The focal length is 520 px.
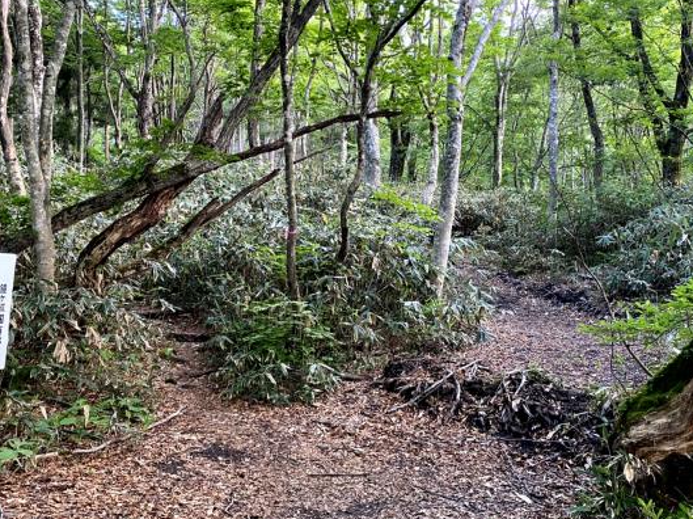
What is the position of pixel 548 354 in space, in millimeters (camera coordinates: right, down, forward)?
(2537, 1196, 6529)

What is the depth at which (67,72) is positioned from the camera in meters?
16.6

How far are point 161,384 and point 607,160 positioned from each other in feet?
39.7

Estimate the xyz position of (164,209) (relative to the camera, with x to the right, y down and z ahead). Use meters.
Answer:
(-2.20, -0.61, 6.37)

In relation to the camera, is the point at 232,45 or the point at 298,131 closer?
the point at 298,131

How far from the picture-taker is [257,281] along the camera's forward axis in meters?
7.28

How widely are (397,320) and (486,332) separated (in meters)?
1.29

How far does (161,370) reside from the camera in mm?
5999

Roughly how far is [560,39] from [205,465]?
11.4m

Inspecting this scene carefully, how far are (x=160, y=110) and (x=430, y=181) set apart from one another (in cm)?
1298

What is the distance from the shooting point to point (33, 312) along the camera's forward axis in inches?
186

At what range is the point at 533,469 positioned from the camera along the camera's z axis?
403 cm

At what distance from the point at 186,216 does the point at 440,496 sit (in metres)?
7.23

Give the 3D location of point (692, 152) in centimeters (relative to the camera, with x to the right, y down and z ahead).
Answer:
(840, -258, 1271)

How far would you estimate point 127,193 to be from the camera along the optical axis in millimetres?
5912

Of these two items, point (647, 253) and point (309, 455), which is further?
point (647, 253)

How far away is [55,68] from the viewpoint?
5445 mm

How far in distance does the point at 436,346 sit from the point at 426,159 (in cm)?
1833

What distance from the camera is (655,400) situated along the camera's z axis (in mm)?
3075

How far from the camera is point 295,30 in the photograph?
20.6 feet

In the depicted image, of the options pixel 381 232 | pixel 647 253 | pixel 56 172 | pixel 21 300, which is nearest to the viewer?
pixel 21 300

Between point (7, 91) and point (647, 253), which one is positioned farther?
point (647, 253)

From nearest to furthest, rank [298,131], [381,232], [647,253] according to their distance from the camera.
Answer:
[298,131], [381,232], [647,253]
